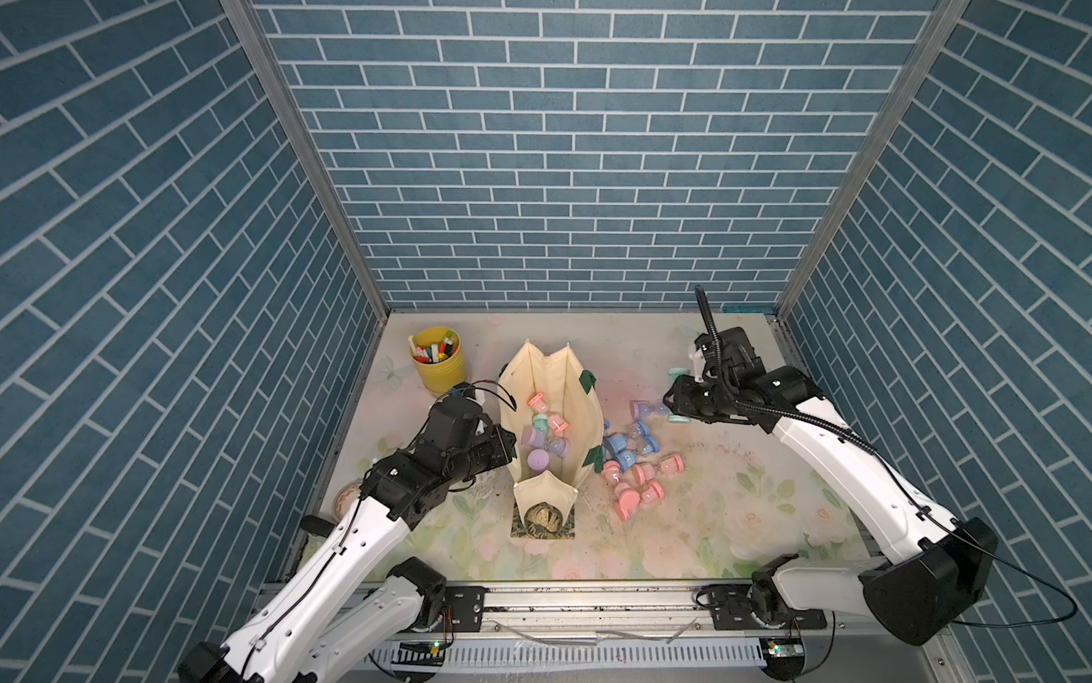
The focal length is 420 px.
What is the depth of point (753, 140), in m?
0.897
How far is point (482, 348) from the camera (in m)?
1.145
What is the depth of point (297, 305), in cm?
87.9
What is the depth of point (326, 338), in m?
0.988
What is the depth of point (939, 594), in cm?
38.5
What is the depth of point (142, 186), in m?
0.555
